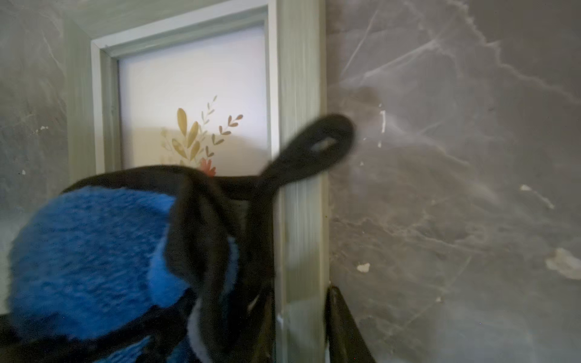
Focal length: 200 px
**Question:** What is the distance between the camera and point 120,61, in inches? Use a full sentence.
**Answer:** The camera is separated from point 120,61 by 5.1 in.

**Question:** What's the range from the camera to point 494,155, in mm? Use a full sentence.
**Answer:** Looking through the camera, point 494,155 is about 79 mm away.

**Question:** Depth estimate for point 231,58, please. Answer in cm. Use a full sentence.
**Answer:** From the lens, point 231,58 is about 10.7 cm away.

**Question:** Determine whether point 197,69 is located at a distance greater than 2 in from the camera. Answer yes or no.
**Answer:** Yes

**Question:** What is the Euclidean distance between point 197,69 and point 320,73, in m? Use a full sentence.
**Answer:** The vector from point 197,69 to point 320,73 has a length of 0.071 m.

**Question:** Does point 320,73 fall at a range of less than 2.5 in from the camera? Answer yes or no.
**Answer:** No

